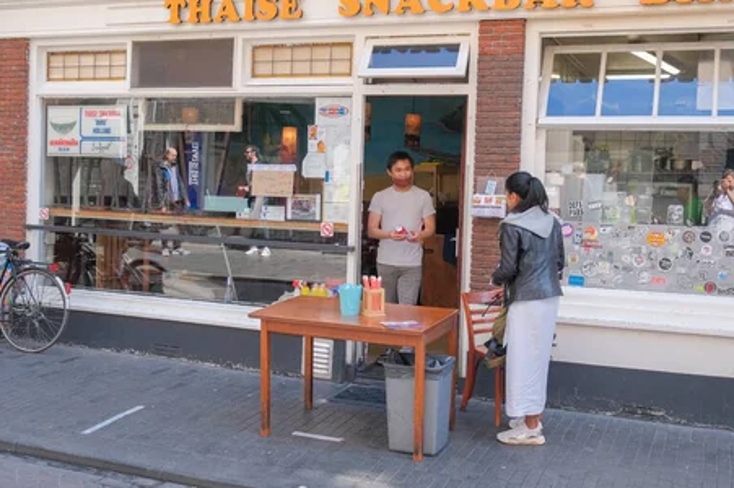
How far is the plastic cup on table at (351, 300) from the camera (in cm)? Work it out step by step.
Edge pixels: (349, 283), (349, 317)
Actual size ≈ 25.2 cm
Size in pixels = 317 − 283 = 34 px
Focal length ≈ 890 px
Depth = focal length × actual size ÷ size in pixels = 890 × 25.2 ÷ 34 = 659.6 cm
